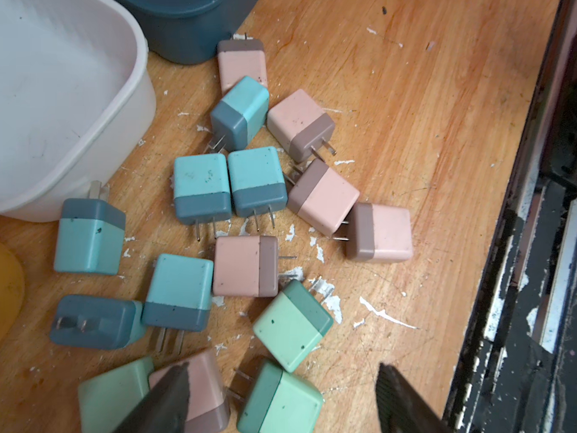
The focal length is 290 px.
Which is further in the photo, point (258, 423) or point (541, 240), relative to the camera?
point (541, 240)

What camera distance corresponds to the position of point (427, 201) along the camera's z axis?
26.3 centimetres

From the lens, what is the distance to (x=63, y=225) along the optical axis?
0.179 meters

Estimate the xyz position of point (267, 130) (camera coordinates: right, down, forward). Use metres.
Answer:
(-0.020, -0.073, 0.261)

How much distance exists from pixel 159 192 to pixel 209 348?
4.81 inches

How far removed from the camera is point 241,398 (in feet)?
0.657

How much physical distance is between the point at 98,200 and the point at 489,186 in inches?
12.94

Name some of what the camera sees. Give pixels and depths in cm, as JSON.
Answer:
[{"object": "mint plug", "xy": [279, 408], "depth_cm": 18.2}, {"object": "pink plug", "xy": [206, 390], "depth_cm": 18.0}]

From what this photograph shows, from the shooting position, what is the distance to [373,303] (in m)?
0.233

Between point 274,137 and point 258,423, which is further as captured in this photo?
point 274,137

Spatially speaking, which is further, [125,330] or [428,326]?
[428,326]

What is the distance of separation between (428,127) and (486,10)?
173 mm

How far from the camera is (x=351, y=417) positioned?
21.0 centimetres

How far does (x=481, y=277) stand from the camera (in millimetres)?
251

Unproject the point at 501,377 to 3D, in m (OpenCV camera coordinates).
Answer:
(0.171, 0.121, 0.235)

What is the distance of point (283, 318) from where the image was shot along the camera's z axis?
0.197 meters

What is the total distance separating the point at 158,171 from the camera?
23.8 cm

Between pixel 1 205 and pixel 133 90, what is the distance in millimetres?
97
